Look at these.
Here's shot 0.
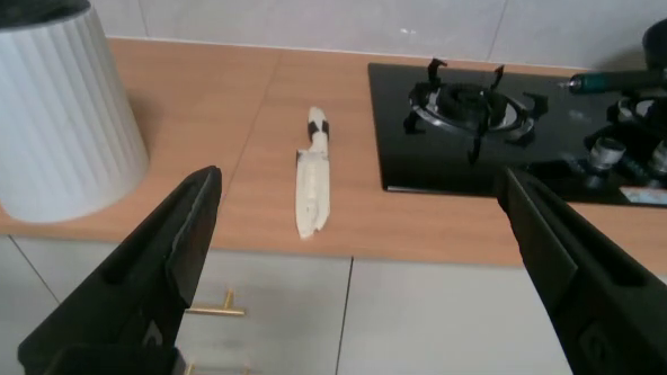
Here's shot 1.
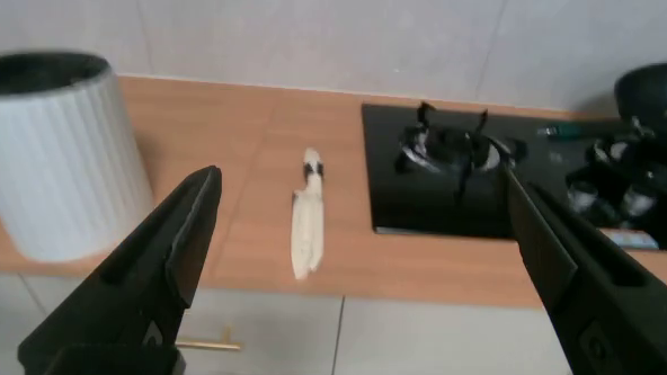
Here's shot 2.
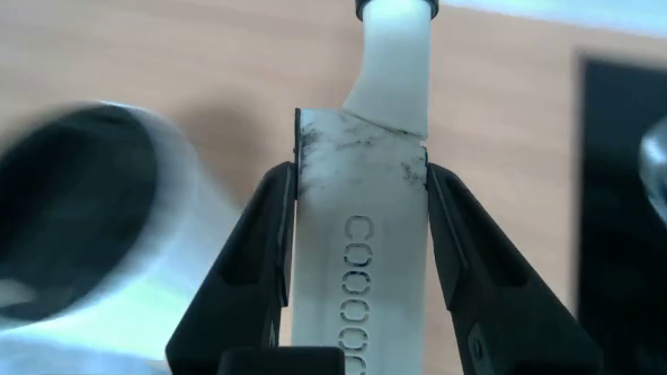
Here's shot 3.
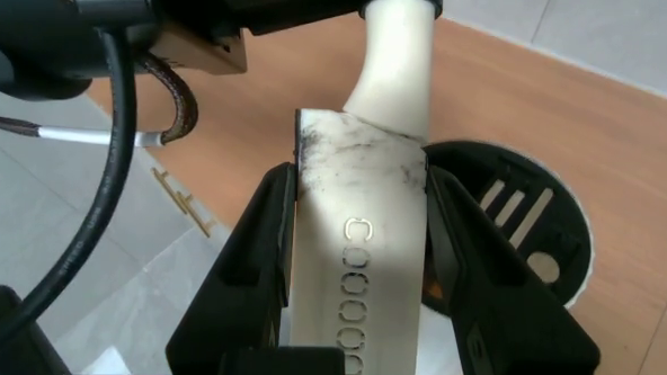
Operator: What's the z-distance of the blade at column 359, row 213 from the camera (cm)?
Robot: 13.3 centimeters or so.
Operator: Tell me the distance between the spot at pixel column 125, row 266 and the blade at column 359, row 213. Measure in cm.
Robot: Straight line: 136.8 centimeters.
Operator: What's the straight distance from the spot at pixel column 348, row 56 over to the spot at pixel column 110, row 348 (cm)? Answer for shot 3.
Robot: roughly 124.9 centimeters
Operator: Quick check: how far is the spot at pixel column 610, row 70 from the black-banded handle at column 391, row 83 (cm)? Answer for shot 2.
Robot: ~55.2 centimeters
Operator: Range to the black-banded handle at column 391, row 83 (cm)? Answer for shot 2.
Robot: Looks like 13.8 centimeters.
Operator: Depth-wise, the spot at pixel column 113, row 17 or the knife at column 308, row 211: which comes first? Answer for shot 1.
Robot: Closer: the knife at column 308, row 211
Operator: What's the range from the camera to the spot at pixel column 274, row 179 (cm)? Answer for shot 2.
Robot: About 12.5 centimeters.
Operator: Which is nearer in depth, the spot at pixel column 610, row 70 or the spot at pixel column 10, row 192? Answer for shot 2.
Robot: Closer: the spot at pixel column 10, row 192
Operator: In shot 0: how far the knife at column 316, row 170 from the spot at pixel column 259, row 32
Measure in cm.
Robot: Around 50.8 centimeters, point to point.
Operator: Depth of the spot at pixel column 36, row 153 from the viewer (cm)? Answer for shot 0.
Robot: It's roughly 34.0 centimeters from the lens.
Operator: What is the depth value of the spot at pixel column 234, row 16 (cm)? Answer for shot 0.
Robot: Maybe 80.9 centimeters.
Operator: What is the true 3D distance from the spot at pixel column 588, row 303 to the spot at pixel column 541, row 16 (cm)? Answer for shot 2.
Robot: I'd say 42.4 centimeters.
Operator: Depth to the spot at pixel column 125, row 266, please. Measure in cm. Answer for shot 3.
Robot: Estimated at 126.0 centimeters.
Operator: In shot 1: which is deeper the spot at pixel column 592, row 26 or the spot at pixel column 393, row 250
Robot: The spot at pixel column 592, row 26 is deeper.
